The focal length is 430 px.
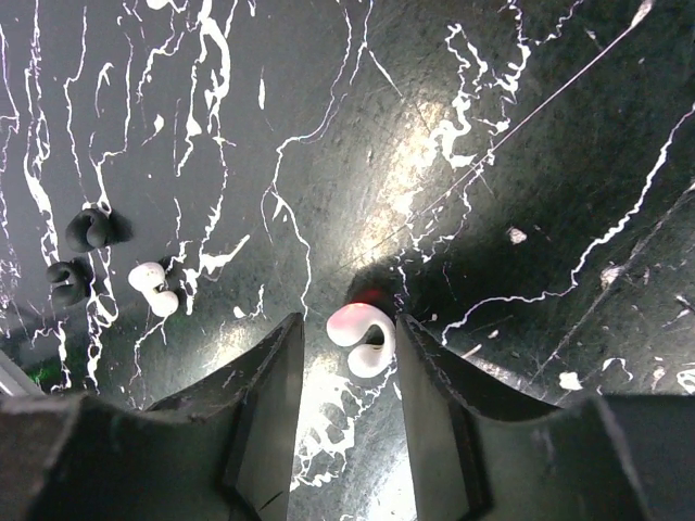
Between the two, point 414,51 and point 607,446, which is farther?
point 414,51

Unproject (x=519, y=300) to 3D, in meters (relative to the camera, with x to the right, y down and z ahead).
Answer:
(0.052, 0.011, 0.131)

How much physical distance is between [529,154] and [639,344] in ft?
0.203

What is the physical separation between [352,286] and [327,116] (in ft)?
0.200

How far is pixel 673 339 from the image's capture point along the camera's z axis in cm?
11.4

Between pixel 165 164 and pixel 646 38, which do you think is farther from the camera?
pixel 165 164

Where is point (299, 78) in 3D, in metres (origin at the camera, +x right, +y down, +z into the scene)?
(-0.018, -0.064, 0.146)

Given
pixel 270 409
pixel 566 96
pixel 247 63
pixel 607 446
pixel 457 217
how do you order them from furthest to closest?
pixel 247 63 → pixel 457 217 → pixel 566 96 → pixel 270 409 → pixel 607 446

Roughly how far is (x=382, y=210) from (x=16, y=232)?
26.5 centimetres

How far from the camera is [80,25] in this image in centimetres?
19.0

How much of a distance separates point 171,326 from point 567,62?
20.7 centimetres

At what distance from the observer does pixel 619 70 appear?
4.06 inches

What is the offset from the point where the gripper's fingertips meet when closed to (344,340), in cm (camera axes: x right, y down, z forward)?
(-0.1, 0.8, 0.6)

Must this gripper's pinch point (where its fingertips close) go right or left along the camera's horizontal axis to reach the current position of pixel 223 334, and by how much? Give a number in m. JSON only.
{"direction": "left", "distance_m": 0.060}

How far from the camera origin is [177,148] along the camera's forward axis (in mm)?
183

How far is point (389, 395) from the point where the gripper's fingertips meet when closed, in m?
0.040

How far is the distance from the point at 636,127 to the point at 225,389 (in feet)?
0.375

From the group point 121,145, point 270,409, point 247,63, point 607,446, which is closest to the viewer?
point 607,446

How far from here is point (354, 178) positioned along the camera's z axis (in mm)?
146

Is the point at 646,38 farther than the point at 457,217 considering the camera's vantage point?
No

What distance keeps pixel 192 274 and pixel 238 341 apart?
0.127ft

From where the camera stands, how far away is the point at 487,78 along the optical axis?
11.8 cm

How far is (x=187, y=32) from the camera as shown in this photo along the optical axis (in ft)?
0.533

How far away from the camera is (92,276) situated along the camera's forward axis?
0.246 metres

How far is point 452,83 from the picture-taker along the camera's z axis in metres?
0.122

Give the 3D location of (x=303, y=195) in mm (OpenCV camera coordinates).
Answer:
(-18, -26, 159)

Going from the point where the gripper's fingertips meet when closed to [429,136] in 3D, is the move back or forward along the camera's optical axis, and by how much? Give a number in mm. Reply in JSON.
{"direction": "back", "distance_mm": 19}
